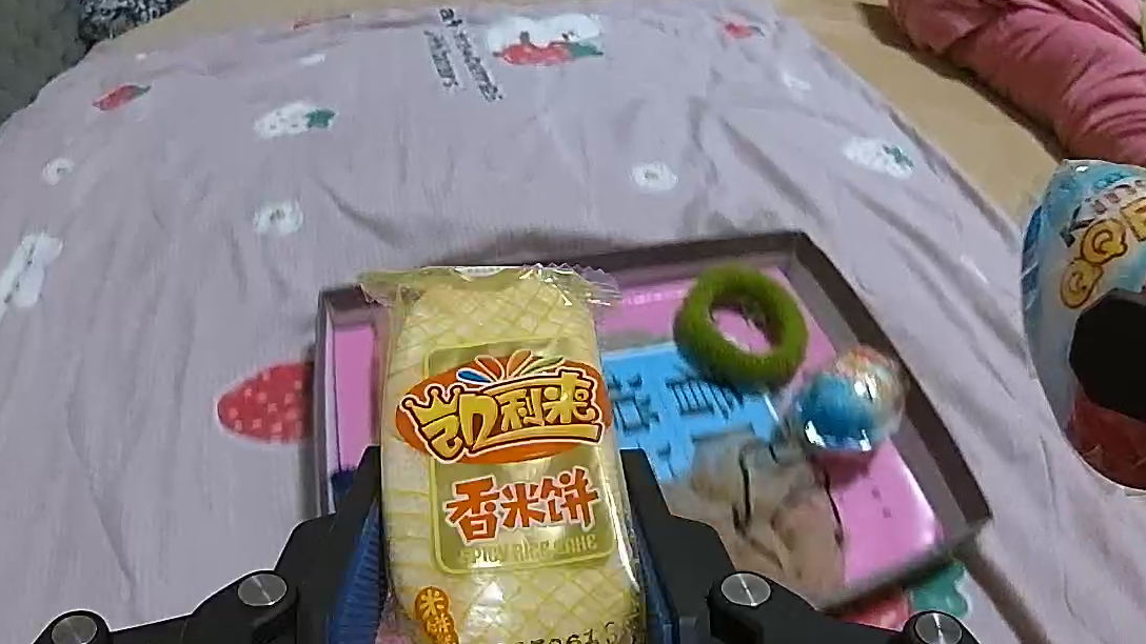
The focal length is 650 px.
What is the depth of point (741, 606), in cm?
7.3
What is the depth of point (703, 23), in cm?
73.6
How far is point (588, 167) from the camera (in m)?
0.477
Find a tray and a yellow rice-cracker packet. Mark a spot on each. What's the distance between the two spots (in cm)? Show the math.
Tray: at (910, 508), depth ≈ 27.5 cm
Yellow rice-cracker packet: at (512, 561), depth ≈ 9.0 cm
Difference across the image ≈ 21.5 cm
Depth difference = 27.5 − 9.0 = 18.5 cm
Distance = √(difference across the image² + depth difference²) = √(21.5² + 18.5²) = 28.4 cm
